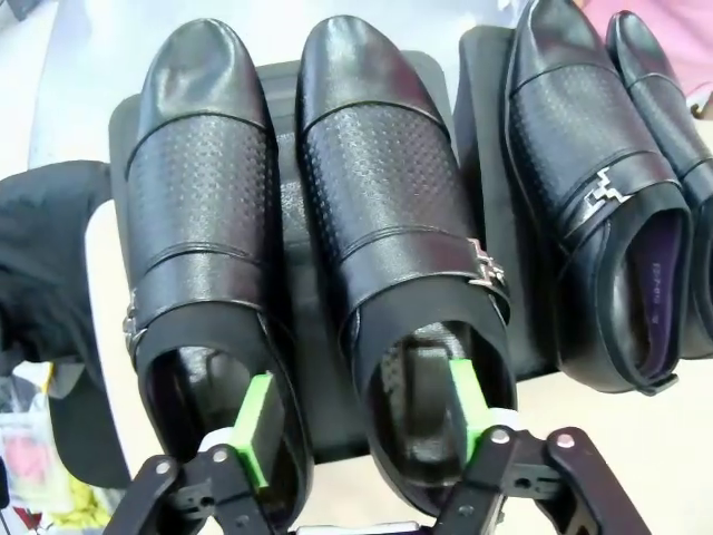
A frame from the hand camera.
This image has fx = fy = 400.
For this image, determine the depth of point (339, 213).
a) 7.1in b) 13.9in
Answer: a)
In this photo, does point (345, 401) lie less than 24in from the point the shot was taken from?
a) Yes b) No
Answer: a)
Check: point (196, 497) nearer than 9in to camera?
a) Yes b) No
Answer: a)
